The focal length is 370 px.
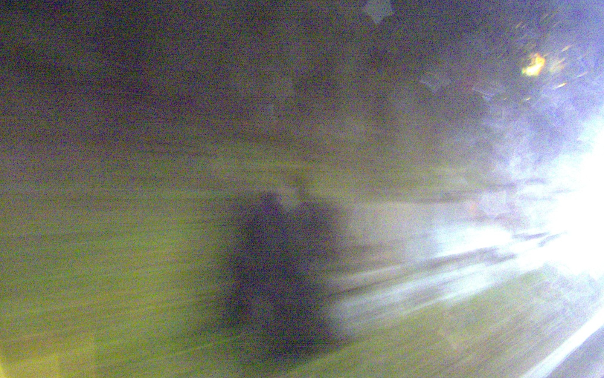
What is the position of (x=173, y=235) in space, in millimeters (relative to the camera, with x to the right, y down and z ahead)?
(-1321, 464, 3919)

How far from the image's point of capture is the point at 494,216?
15.6 ft

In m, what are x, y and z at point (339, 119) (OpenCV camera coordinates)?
(0.74, -1.32, 7.33)

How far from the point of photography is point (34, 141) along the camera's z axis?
3.95m

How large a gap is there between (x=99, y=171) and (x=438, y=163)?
254 inches

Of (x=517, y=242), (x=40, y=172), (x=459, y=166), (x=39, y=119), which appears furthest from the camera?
(x=459, y=166)

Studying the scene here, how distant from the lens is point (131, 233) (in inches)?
148

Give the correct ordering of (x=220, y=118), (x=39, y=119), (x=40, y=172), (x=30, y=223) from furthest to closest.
(x=220, y=118)
(x=39, y=119)
(x=40, y=172)
(x=30, y=223)

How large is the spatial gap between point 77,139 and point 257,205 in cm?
214

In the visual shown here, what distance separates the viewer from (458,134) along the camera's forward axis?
34.1ft

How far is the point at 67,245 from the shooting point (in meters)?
3.40

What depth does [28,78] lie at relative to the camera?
4.48 meters

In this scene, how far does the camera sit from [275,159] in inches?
222

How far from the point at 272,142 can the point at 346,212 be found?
2.99 m

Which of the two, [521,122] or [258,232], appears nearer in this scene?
[258,232]

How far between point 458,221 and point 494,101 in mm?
9838

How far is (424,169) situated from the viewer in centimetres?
741

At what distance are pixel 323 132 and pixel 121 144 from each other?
11.6 feet

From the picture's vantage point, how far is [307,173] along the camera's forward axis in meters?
5.73

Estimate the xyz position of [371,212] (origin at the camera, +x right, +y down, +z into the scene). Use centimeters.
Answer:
(59, 18, 310)

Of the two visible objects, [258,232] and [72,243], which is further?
[258,232]

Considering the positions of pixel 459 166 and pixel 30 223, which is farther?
pixel 459 166

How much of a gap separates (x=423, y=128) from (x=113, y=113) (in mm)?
7000
